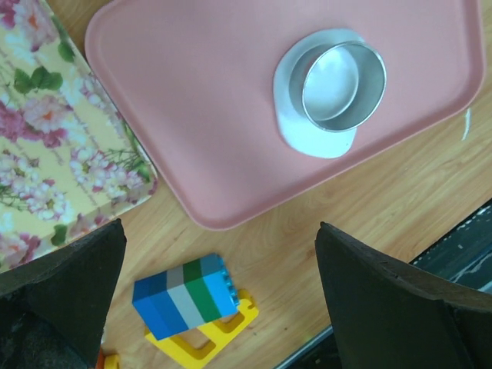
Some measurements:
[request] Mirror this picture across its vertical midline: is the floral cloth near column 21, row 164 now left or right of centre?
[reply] Right
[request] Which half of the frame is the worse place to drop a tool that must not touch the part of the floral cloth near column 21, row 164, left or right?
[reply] Left
